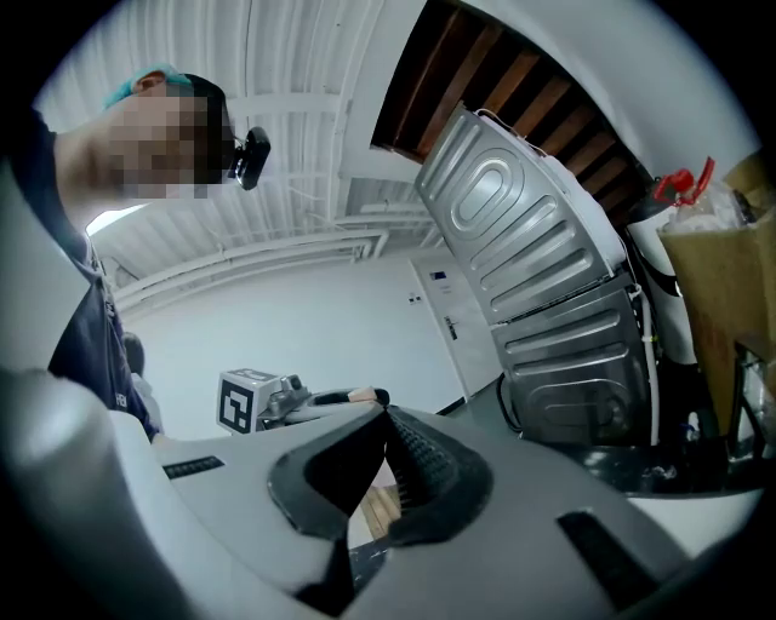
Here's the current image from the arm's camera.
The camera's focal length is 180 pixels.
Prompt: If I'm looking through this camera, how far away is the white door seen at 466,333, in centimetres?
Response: 249.1 centimetres

